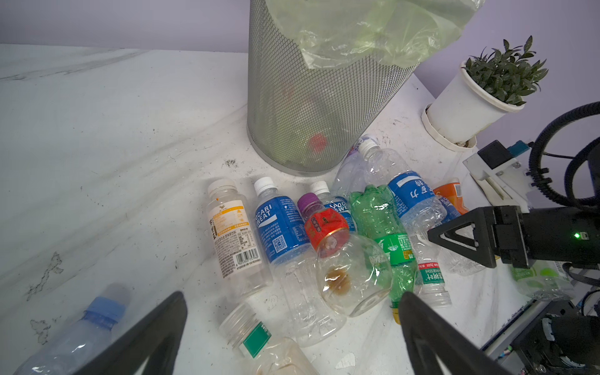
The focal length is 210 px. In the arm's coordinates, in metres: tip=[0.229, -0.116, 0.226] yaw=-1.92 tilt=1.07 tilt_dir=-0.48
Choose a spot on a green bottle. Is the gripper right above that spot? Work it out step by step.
Green bottle: at (373, 203)
Spot straight below the gripper: (253, 323)
Error right in the image: about 0.145 m
Error up in the image: about 0.129 m
Image right, in the arm's axes = (cos(yaw), sin(yaw)) = (cos(-1.92), sin(-1.92)) = (-0.342, -0.940)
Image up, in the arm's axes = (-sin(yaw), cos(yaw)) = (0.940, -0.342)
Move = error right * image right + error up * image up = 0.145 * (-0.342, -0.940) + 0.129 * (0.940, -0.342) = (0.072, -0.180) m
Goal = tip + move = (0.229, -0.116) + (0.072, -0.180) = (0.301, -0.296) m
Distance to move = sqrt(0.072^2 + (-0.180)^2) = 0.194 m
Lined up (within 0.02 m)? 0.194 >= 0.02, so no
